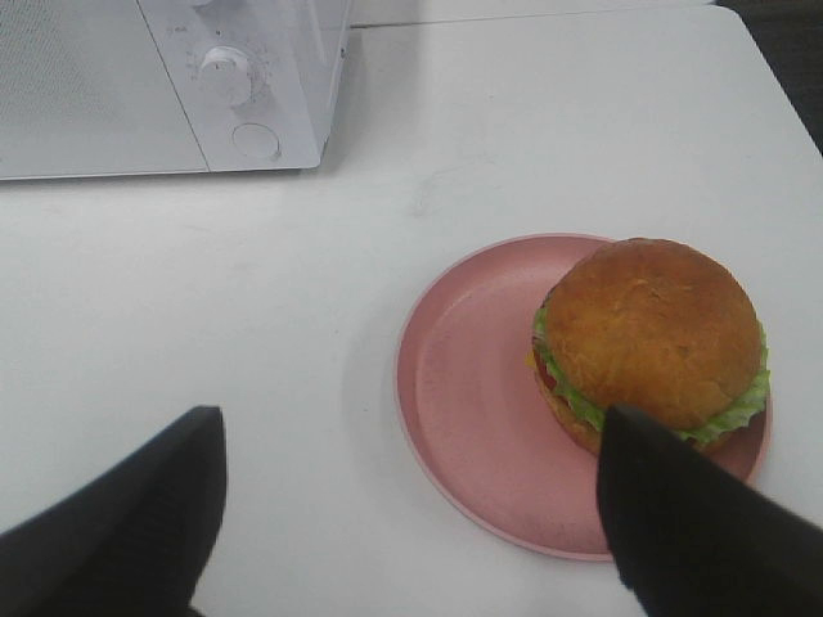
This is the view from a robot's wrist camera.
Query: How far does the burger sit from the gripper fingertips?
a: 21.3 centimeters b: 10.1 centimeters
Result: a
Query: What's the along-axis gap between the gripper tips and the pink round dish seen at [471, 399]?
a: 23.5 centimeters b: 12.8 centimeters
Result: a
Query: left shift needed to align gripper with the pink round dish?
a: Yes b: No
Result: b
